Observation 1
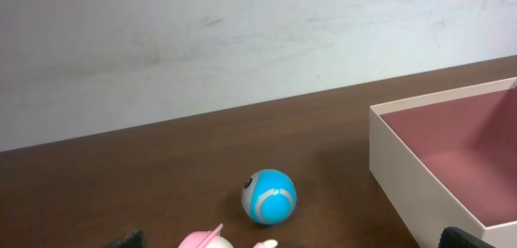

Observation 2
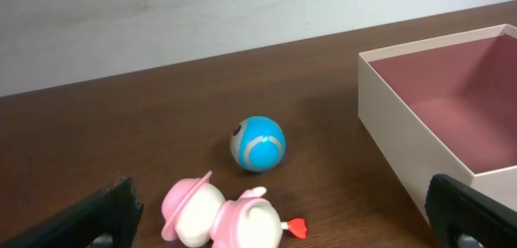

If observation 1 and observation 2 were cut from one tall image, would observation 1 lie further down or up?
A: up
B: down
A
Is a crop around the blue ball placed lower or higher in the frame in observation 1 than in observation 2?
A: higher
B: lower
B
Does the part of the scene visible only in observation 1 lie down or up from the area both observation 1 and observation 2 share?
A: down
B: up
B
